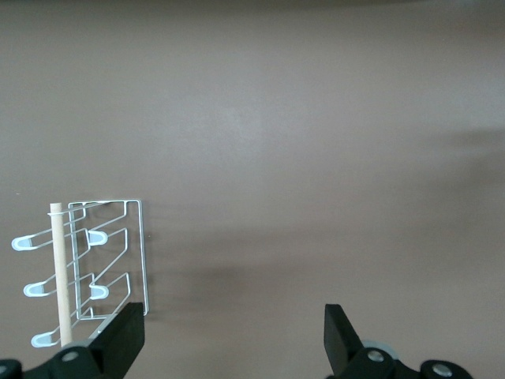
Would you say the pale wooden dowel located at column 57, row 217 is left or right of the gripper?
Confirmed: left.

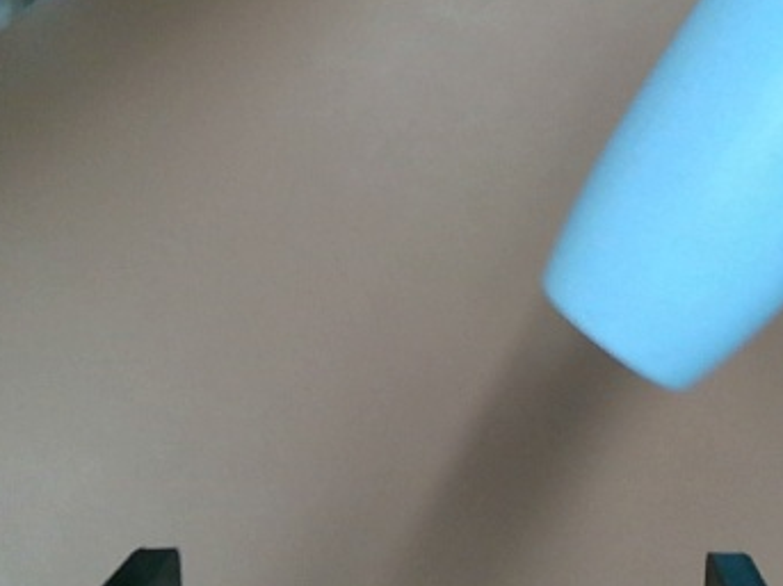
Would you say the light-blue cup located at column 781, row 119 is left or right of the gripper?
Confirmed: right.

